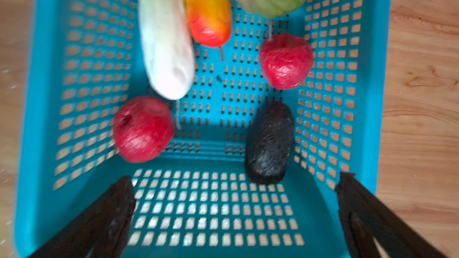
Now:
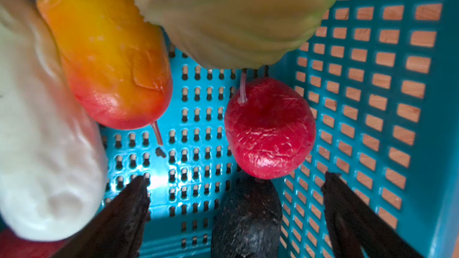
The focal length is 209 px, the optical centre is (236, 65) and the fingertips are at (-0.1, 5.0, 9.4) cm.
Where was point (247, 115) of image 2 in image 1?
[272, 46]
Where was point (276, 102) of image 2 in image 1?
[289, 40]
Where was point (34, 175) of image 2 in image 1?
[171, 53]
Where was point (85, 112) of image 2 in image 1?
[190, 36]
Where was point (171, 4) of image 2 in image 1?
out of view
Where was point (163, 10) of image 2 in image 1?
out of view
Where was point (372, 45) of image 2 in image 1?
[339, 12]
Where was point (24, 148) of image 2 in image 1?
[169, 39]
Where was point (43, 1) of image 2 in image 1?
out of view
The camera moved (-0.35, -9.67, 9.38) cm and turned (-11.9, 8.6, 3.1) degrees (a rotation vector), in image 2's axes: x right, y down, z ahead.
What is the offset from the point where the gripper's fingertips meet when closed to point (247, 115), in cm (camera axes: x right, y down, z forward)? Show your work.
Match in image 1: (272, 46)
Lens distortion: small
Without the rotation = (272, 46) rotated by (11.9, -8.6, -3.1) degrees = (239, 0)
Shift in y = 0 - 115 = -115 px
Pixels from centre = 0 - 65 = -65 px
Depth = (focal length * move down - pixels from centre * move ahead) / shift = (209 * (-9.67) - (-65) * 9.38) / (-115) = (-2021.03 - (-609.7)) / (-115) = -1411.33 / (-115) = 12.3 cm
Right of the camera: about 0.7 cm
Down from the camera: about 2.8 cm
From the fingertips = (right, down, depth) - fingertips = (0.7, 2.8, 12.3) - (-0.1, 5.0, 9.4) = (0.8, -2.2, 2.9) cm
Between the fingers? no
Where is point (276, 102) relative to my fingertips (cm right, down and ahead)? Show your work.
Match in image 1: (289, 40)
Lens distortion: small
Without the rotation = (289, 40) rotated by (11.9, -8.6, -3.1) degrees = (256, -7)
Shift in y = -7 - 102 = -109 px
Pixels from centre = -7 - 65 = -72 px
Depth = (focal length * move down - pixels from centre * move ahead) / shift = (209 * (-9.67) - (-72) * 9.38) / (-109) = (-2021.03 - (-675.36)) / (-109) = -1345.67 / (-109) = 12.3 cm
Right of the camera = (x - centre x) * depth / focal length = (276 - 236) * 12.3 / 209 = 2.4 cm
Down from the camera = (y - centre y) * depth / focal length = (102 - 65) * 12.3 / 209 = 2.2 cm
From the fingertips = (right, down, depth) - fingertips = (2.4, 2.2, 12.3) - (-0.1, 5.0, 9.4) = (2.5, -2.8, 2.9) cm
Between the fingers? no
